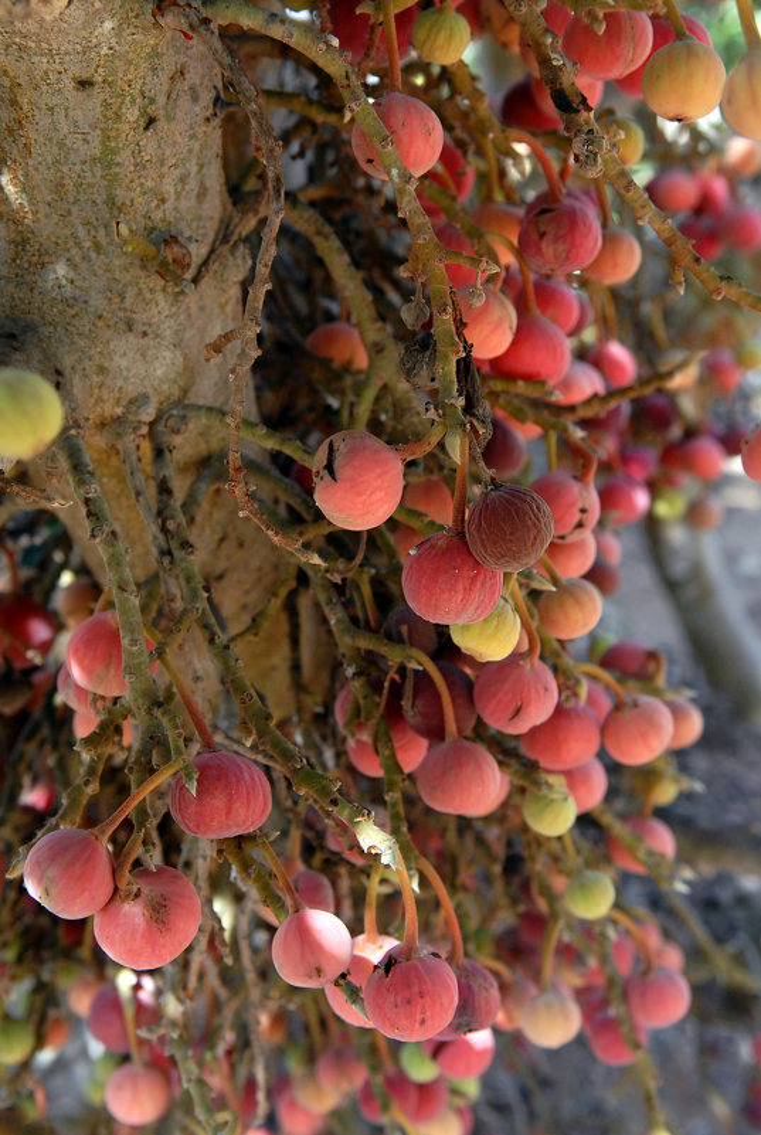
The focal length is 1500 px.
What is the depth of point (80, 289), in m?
0.495
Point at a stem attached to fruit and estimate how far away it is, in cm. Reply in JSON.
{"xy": [189, 702], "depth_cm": 45.3}
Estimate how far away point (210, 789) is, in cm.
43.7
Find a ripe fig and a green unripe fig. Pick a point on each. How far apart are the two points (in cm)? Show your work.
Ripe fig: pixel (149, 920), depth ≈ 43.2 cm
Green unripe fig: pixel (489, 634), depth ≈ 46.6 cm
Gap in the image plane ≈ 12.9 cm
Depth gap = 46.6 − 43.2 = 3.4 cm
Straight-line distance = √(gap in the image plane² + depth gap²) = √(12.9² + 3.4²) = 13.3 cm
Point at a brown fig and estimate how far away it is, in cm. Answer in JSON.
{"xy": [509, 527], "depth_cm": 42.1}
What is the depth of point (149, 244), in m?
0.492
